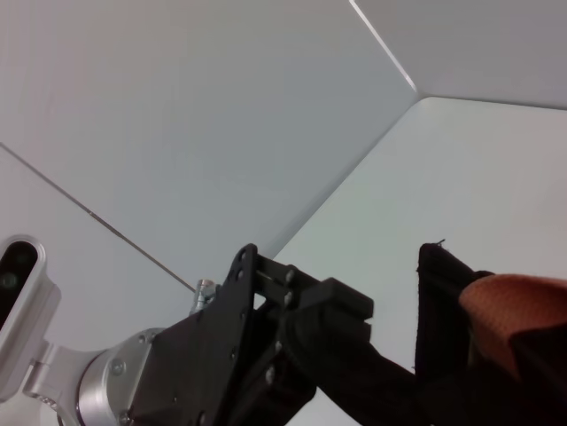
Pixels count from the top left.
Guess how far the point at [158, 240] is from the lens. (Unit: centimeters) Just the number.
68.5
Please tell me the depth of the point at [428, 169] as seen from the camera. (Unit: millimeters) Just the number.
620
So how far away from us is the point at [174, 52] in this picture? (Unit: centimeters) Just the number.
62.5
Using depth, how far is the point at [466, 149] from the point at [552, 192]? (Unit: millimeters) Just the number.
138
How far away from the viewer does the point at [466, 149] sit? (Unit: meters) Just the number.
0.595
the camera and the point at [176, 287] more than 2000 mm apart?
No.
